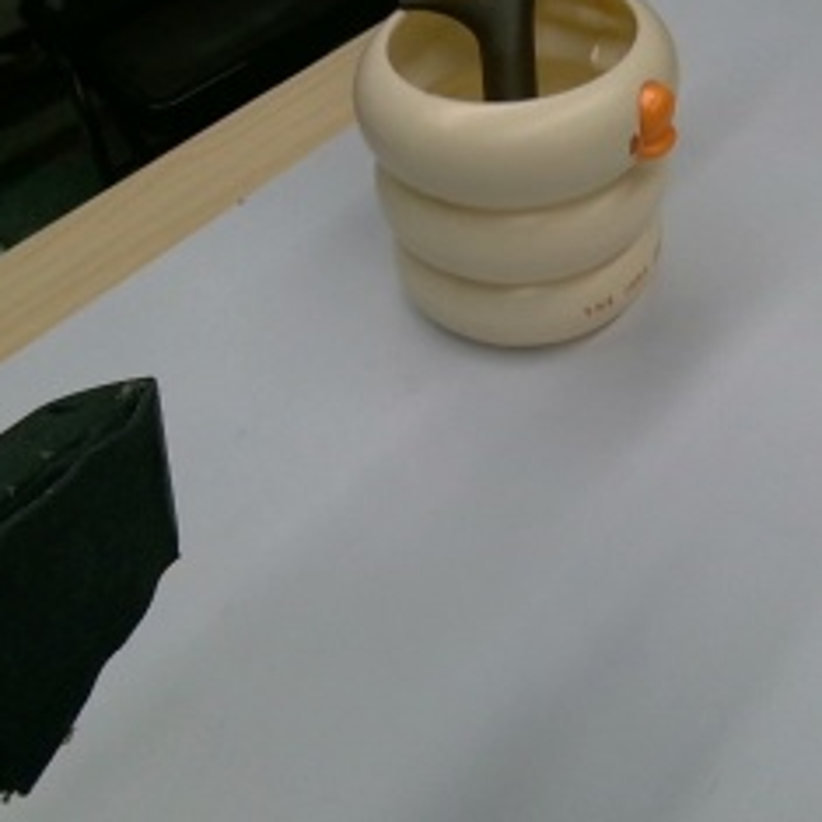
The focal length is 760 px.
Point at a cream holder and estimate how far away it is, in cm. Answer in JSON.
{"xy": [519, 183], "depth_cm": 21.8}
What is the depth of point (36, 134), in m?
1.573
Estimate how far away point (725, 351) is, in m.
0.277
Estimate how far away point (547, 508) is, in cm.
24.6
